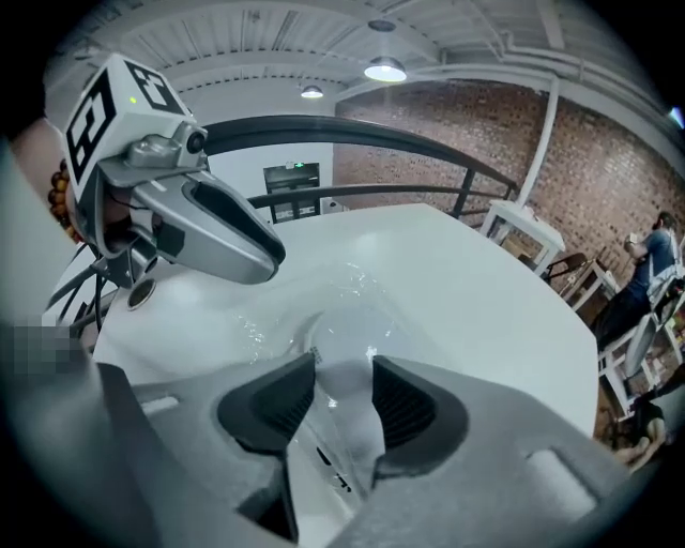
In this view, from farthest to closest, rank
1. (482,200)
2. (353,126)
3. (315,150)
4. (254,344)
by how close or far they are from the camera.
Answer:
(315,150) > (482,200) > (353,126) > (254,344)

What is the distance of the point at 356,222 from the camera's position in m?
0.32

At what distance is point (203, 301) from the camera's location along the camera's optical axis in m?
0.17

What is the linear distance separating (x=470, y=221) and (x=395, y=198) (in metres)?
1.72

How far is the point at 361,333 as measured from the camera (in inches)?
6.07

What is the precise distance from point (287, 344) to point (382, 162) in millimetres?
4171

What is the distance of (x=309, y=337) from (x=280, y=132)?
463 millimetres

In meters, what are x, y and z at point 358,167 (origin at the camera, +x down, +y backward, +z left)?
(-2.964, -3.964, -0.387)

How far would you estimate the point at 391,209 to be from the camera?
0.39 m

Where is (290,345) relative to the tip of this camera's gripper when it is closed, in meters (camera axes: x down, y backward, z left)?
(0.015, -0.039, 0.045)

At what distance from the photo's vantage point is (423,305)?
17.9 centimetres

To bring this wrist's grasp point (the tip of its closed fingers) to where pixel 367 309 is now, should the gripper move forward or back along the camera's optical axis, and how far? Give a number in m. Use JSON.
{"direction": "forward", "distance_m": 0.068}

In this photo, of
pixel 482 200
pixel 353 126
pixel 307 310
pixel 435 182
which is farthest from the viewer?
pixel 435 182

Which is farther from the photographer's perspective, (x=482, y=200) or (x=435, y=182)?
(x=435, y=182)

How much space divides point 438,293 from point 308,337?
6.60 inches

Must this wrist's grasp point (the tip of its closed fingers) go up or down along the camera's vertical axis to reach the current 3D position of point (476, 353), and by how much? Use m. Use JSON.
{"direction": "down", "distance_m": 0.031}

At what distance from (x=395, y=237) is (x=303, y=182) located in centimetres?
561.8

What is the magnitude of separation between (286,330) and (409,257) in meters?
0.20

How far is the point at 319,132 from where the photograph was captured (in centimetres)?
34.8

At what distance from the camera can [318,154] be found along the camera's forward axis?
4.47m

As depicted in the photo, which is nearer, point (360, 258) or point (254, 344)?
point (254, 344)

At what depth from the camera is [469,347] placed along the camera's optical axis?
13.9 centimetres

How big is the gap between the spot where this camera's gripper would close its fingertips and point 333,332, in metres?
0.05

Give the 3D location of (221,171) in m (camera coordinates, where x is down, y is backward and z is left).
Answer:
(-2.862, -3.376, 3.411)

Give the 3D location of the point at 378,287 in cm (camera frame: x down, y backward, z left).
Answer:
(1.6, -19.8, -4.3)

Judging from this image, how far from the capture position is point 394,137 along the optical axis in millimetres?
441

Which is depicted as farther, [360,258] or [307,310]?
[360,258]
